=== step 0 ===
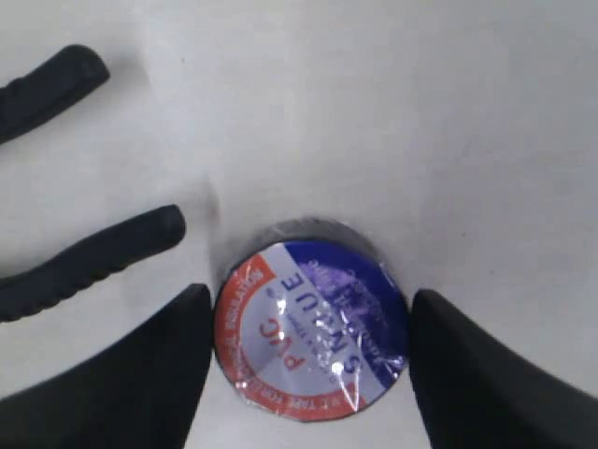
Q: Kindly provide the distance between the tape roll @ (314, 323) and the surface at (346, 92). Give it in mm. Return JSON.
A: {"answer_mm": 61}
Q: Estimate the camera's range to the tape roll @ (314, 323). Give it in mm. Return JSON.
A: {"answer_mm": 120}
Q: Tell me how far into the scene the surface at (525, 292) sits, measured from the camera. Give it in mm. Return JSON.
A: {"answer_mm": 131}
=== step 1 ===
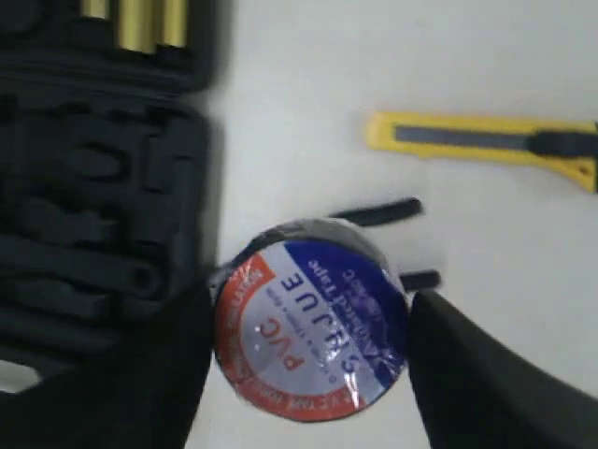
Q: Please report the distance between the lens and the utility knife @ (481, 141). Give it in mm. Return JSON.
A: {"answer_mm": 266}
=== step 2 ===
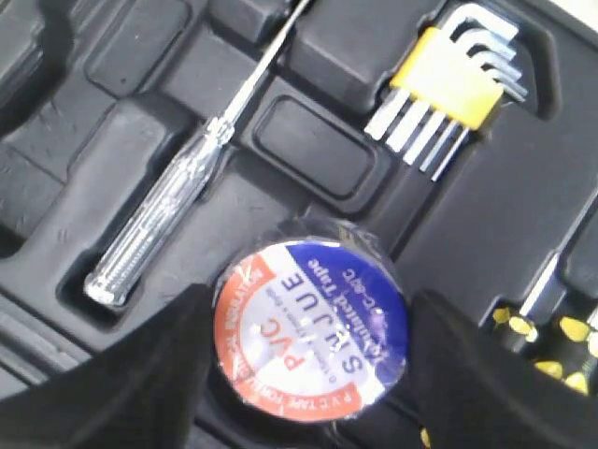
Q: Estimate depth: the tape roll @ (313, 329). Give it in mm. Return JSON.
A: {"answer_mm": 116}
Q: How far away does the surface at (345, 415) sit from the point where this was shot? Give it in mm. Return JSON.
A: {"answer_mm": 119}
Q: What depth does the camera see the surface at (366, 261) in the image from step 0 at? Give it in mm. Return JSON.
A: {"answer_mm": 114}
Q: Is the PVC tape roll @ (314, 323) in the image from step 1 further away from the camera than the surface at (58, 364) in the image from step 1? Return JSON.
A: {"answer": false}
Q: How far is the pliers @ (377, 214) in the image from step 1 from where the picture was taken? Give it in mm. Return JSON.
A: {"answer_mm": 269}
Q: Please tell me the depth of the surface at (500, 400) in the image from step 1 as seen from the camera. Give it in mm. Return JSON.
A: {"answer_mm": 69}
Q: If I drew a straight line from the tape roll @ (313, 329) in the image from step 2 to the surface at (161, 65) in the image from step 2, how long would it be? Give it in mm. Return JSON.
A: {"answer_mm": 111}
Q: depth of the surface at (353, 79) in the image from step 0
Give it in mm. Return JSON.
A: {"answer_mm": 120}
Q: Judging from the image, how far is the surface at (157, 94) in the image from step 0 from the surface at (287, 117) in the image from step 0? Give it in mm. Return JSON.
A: {"answer_mm": 35}
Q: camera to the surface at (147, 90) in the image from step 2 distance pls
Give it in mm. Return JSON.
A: {"answer_mm": 161}
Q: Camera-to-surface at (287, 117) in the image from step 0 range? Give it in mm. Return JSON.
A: {"answer_mm": 123}
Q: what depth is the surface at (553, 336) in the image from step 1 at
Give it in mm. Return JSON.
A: {"answer_mm": 275}
